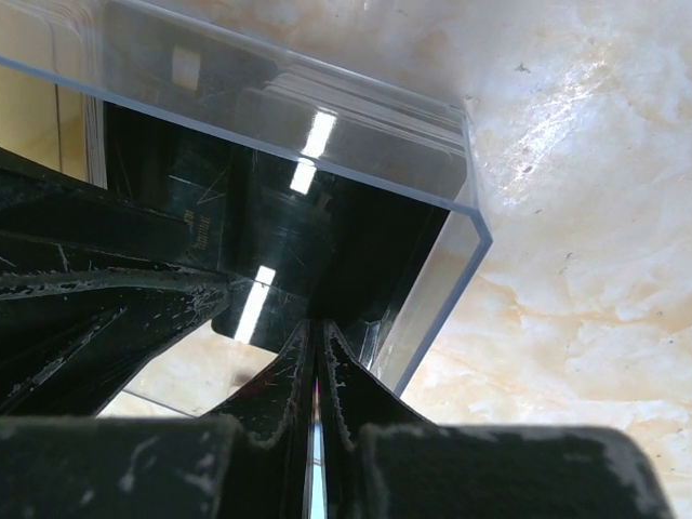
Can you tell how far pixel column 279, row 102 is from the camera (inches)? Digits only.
5.4
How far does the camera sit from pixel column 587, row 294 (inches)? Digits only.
6.3
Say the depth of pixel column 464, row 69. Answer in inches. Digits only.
5.0
